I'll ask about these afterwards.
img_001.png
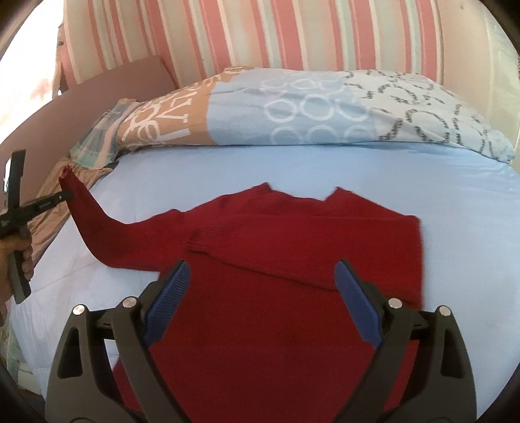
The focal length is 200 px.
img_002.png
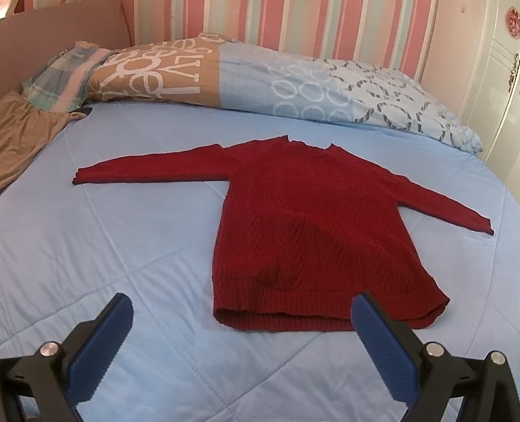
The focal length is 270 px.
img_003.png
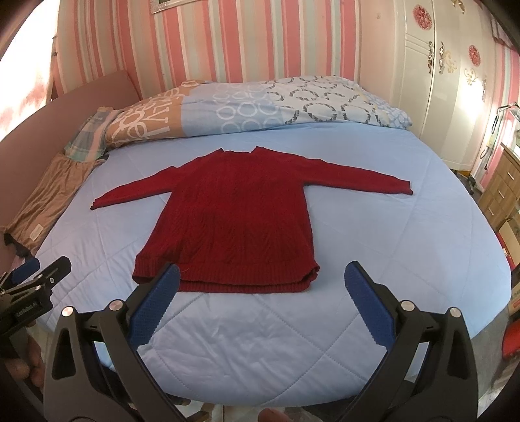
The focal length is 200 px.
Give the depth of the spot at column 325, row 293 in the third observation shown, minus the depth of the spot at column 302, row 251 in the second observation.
-4.2 inches
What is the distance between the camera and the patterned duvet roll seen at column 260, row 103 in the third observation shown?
34.5 inches
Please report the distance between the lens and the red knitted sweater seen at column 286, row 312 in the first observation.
8.9 inches
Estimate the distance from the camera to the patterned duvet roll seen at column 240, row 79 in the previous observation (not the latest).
34.3 inches
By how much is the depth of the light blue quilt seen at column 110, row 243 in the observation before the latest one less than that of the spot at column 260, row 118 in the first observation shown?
4.4 inches
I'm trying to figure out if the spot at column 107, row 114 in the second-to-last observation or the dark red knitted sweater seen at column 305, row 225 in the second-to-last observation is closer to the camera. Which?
the dark red knitted sweater seen at column 305, row 225 in the second-to-last observation
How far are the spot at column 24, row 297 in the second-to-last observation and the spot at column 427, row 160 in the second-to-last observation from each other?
46.9 inches
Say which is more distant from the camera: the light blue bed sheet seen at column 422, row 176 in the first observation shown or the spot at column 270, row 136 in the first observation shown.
the spot at column 270, row 136 in the first observation shown
